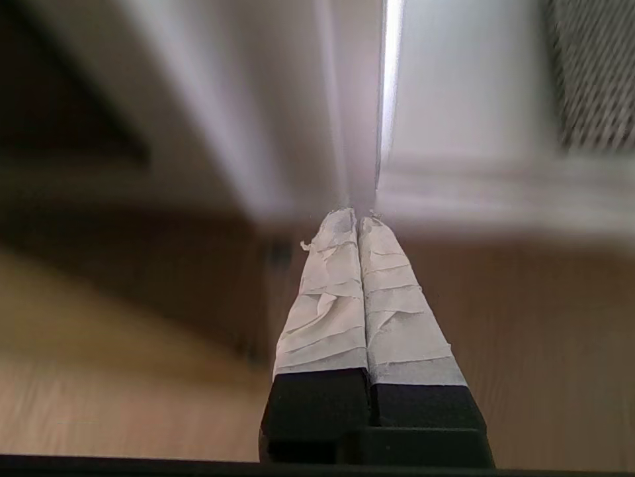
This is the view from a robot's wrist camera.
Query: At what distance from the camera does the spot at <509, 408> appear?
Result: 25.3 inches
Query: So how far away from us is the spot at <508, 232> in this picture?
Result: 27.8 inches
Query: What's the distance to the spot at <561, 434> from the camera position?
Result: 24.5 inches
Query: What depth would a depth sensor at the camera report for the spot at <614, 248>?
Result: 27.3 inches
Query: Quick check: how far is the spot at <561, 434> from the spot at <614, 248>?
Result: 11.9 inches
